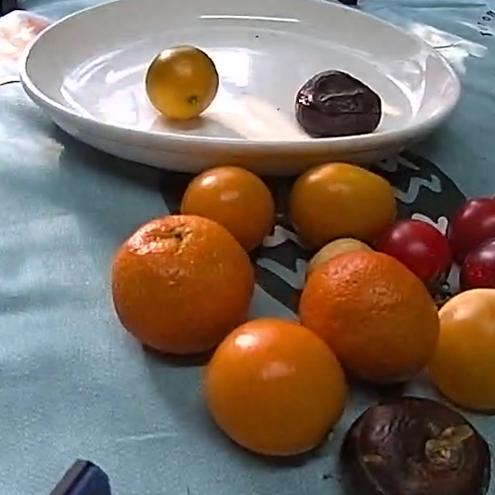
- I need the width of the large orange at (367, 306).
[A] 1.3 centimetres [B] 0.7 centimetres [C] 4.3 centimetres [D] 2.4 centimetres
- [C] 4.3 centimetres
- Find the depth of the large orange at (367, 306).
[A] 16.2 centimetres [B] 34.4 centimetres
- [A] 16.2 centimetres
- Along the viewing direction, how far away is the dark fruit at (413, 464)?
[A] 20.9 centimetres [B] 9.9 centimetres [C] 14.4 centimetres [D] 30.4 centimetres
- [C] 14.4 centimetres
